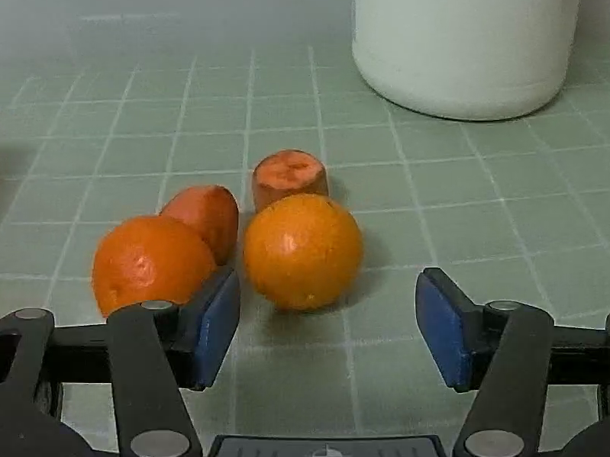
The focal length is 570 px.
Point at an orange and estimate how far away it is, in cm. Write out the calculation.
Position in the image: (305, 244)
Edges: (260, 292), (344, 209)
Size in the image = √((344 − 260)² + (292 − 209)²) = 118 px
True size ≈ 3.8 cm
Distance from the camera = focal length × true size ÷ size in the image = 570 × 3.8 ÷ 118 = 18.4 cm
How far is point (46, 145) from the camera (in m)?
0.277
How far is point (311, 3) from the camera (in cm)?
38.5
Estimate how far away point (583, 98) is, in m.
0.312
